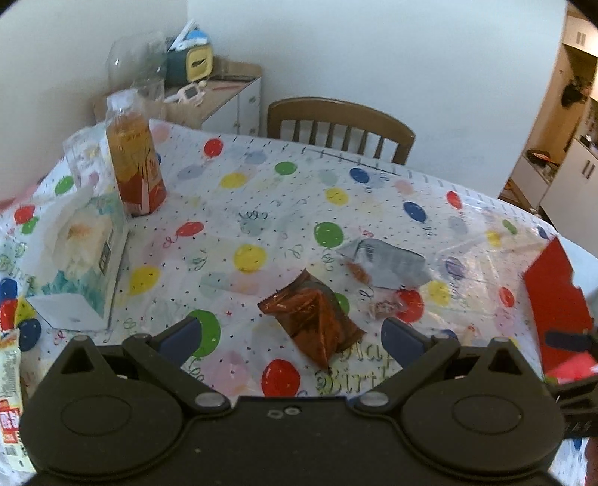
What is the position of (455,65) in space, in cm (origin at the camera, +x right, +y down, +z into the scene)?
(64.8, -76.4, 78.3)

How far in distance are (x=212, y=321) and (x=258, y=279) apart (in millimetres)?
73

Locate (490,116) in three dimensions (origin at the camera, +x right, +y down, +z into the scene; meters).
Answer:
(0.875, -0.619, 0.894)

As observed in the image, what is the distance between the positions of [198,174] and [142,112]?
0.551 feet

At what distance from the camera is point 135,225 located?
352 millimetres

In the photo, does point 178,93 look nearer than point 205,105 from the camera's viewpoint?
Yes

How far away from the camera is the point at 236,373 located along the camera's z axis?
24.5cm

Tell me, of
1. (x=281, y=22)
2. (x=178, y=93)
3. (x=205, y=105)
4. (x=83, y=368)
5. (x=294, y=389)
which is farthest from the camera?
(x=281, y=22)

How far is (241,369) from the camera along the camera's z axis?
0.812 feet

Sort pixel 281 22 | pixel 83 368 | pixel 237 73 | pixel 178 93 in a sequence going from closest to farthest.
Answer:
pixel 83 368, pixel 178 93, pixel 281 22, pixel 237 73

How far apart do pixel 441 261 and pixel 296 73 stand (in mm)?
963

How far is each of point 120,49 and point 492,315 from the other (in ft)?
3.170

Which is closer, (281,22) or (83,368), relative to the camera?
(83,368)

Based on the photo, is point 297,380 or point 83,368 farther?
point 297,380

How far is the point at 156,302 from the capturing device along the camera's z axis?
0.916 ft

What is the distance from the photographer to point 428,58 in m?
0.798

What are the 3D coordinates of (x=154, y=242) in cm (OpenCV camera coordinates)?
(-18.4, -1.7, 33.3)

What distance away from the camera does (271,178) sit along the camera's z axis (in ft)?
1.521

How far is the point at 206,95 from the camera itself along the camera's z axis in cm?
69.6

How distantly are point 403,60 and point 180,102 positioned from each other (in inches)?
33.78

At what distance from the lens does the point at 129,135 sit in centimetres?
28.7

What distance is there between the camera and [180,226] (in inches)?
14.08

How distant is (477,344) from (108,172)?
55.6cm
